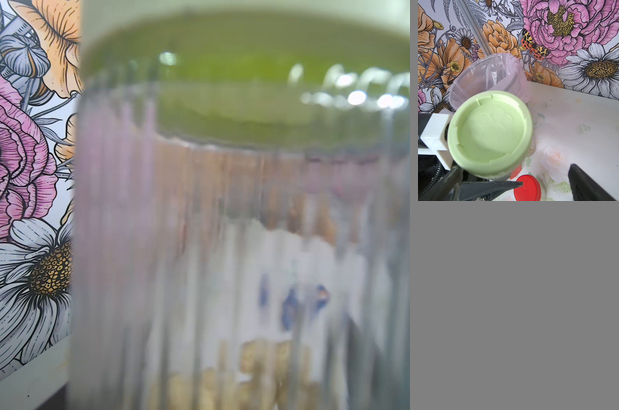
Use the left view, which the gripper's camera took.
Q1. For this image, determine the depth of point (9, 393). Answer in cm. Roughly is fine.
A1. about 41 centimetres

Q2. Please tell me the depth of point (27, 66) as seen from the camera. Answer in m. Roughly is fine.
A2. about 0.38 metres

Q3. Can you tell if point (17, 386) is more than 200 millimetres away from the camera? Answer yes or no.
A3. yes

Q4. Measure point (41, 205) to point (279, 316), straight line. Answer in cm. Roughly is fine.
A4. about 40 centimetres

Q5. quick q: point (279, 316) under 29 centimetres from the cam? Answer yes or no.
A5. yes

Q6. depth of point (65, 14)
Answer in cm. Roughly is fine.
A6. about 39 centimetres

